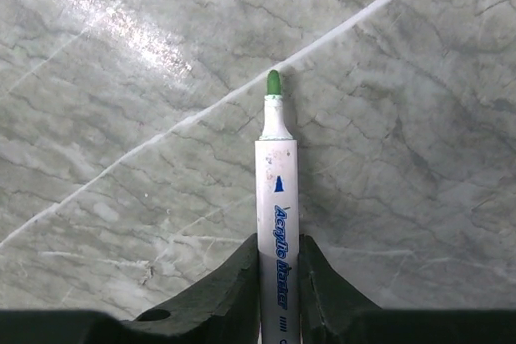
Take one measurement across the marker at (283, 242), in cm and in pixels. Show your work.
True size ≈ 1.3 cm
Endpoints: (258, 243), (298, 242)
Size in the image = √((298 − 258)² + (243 − 242)²) = 40 px
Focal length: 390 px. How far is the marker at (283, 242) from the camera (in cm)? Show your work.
Depth = focal length × true size / size in the image = 390 × 1.3 / 40 = 12.7 cm
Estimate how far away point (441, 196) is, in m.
0.139
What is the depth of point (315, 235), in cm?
15.0
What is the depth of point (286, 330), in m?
0.127
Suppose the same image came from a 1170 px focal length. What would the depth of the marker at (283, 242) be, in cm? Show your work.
Depth = focal length × true size / size in the image = 1170 × 1.3 / 40 = 38.0 cm
